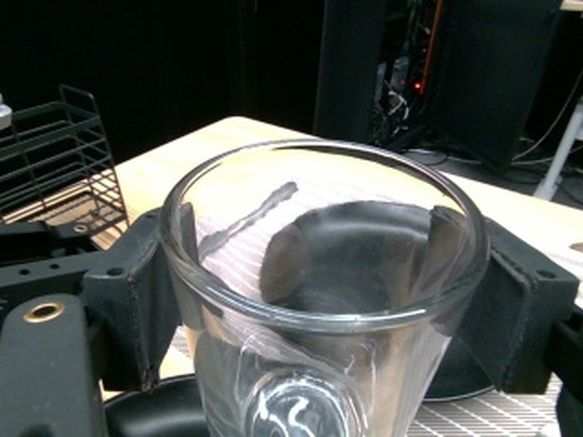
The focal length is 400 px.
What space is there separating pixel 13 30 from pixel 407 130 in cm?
155.9

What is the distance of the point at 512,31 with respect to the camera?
1.405 metres

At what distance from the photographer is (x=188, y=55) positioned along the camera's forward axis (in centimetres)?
132.6

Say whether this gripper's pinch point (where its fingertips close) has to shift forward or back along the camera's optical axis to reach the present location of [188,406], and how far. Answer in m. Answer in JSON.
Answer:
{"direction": "forward", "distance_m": 0.117}

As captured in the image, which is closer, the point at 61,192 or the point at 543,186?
the point at 61,192

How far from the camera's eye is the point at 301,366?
2.57 inches

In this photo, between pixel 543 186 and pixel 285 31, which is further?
pixel 543 186

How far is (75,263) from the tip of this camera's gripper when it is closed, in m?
0.096

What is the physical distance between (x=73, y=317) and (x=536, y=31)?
1.623 metres

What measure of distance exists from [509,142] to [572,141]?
0.247m

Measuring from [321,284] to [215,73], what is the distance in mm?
1464

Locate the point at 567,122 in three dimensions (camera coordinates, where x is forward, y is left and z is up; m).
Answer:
(1.672, -1.144, 0.397)

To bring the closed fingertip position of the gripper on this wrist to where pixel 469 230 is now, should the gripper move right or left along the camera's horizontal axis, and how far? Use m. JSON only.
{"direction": "right", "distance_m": 0.032}

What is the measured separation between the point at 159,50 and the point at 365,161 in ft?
4.267

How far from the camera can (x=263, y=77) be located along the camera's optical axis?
1554 millimetres

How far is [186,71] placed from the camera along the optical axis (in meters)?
1.343

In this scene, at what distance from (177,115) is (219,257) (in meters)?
1.362

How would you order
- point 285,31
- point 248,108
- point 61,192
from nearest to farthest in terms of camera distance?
point 61,192, point 285,31, point 248,108

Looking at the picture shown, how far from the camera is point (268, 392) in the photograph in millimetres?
71

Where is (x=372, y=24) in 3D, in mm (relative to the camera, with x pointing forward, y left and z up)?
(1385, -281, 677)

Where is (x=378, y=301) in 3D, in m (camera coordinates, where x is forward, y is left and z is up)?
(0.124, -0.027, -0.026)

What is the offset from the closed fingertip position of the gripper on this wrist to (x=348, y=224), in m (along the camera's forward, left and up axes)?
(0.012, -0.013, 0.005)

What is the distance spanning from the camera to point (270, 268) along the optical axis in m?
0.134

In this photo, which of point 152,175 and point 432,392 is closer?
point 432,392

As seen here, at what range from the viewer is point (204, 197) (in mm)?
98

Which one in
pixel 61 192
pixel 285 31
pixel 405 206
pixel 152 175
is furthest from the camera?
pixel 285 31

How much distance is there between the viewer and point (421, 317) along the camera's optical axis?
6.2cm
